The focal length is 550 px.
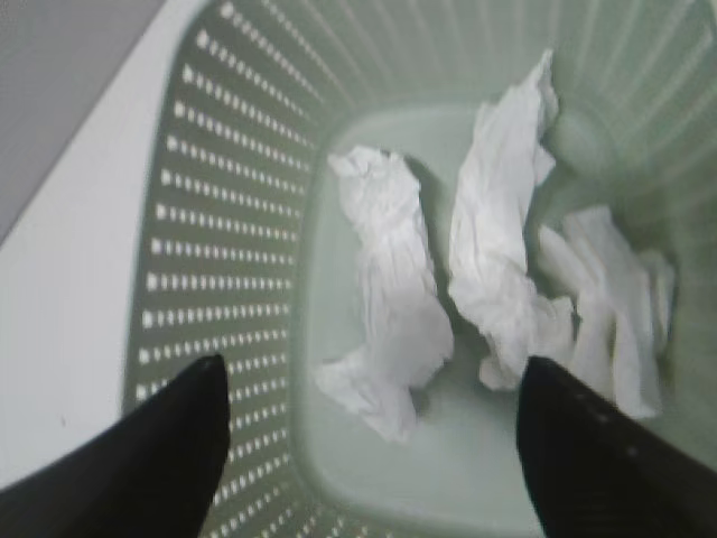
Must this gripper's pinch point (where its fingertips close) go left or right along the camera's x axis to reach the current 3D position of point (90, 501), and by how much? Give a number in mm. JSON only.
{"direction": "left", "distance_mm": 36}

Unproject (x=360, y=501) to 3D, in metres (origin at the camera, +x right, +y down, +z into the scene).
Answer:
(0.001, 0.104, 0.231)

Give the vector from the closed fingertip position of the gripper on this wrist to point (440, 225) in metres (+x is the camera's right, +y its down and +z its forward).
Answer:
(0.030, -0.045, 0.100)

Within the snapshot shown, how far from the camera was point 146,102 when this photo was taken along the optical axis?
0.26 m

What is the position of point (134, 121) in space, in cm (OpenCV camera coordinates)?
(-10.4, -6.0, 25.8)

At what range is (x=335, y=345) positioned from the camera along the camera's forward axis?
0.766ft

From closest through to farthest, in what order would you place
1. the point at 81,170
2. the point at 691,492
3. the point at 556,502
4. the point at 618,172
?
the point at 691,492, the point at 556,502, the point at 618,172, the point at 81,170

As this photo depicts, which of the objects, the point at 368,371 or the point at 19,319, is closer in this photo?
the point at 368,371

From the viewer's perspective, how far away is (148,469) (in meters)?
0.08

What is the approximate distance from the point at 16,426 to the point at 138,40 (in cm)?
19.5

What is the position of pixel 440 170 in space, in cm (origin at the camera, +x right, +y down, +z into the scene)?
(3.3, -3.2, 22.0)

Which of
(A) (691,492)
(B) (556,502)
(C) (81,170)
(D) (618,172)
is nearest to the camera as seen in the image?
(A) (691,492)

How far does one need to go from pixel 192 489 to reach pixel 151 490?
0.02 meters

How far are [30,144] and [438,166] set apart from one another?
0.20 metres

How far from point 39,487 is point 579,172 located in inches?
7.69

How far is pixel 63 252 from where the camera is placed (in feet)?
0.87

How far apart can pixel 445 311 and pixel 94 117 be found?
0.615 feet

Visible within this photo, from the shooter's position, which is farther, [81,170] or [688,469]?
[81,170]

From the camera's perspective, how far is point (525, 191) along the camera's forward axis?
0.19 m

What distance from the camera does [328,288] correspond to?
0.767ft

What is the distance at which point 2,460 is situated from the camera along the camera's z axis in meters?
0.28

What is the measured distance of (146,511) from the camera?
81 mm

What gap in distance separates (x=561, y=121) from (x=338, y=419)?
14.9 cm

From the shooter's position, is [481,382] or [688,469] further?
[481,382]

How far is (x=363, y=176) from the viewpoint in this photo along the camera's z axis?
0.22 metres

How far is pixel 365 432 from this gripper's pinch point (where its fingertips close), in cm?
11.8

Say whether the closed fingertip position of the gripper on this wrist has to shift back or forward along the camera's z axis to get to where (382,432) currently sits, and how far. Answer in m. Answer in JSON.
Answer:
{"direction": "forward", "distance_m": 0.106}
